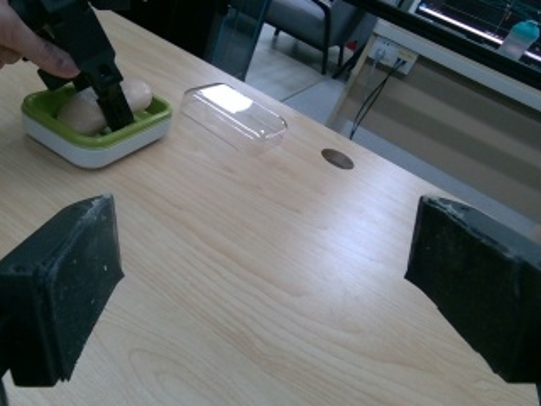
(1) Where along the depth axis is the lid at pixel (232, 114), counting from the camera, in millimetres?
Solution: 450 millimetres
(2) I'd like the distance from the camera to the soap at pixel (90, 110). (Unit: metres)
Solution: 0.330 metres
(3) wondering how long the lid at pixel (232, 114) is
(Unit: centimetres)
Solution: 12.6 centimetres
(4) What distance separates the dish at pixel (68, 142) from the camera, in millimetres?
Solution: 315 millimetres
